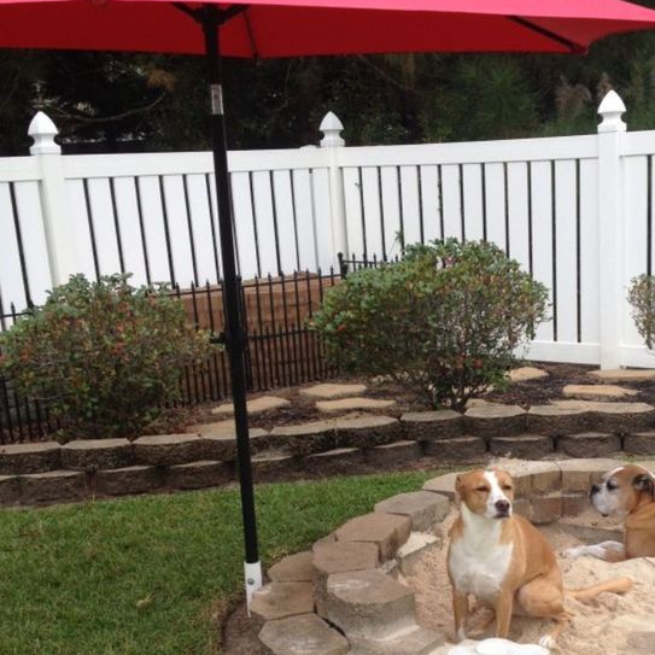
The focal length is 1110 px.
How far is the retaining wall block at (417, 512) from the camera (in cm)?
545.3
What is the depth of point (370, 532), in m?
5.10
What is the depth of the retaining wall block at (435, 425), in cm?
707.8
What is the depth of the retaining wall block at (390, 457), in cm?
703.1
